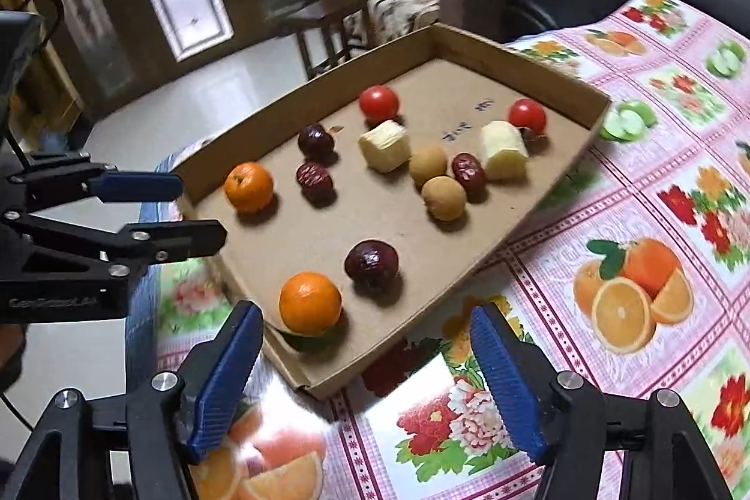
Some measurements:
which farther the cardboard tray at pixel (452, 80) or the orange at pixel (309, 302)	cardboard tray
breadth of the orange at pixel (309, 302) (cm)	3.2
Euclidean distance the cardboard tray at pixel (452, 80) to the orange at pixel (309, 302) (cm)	26.2
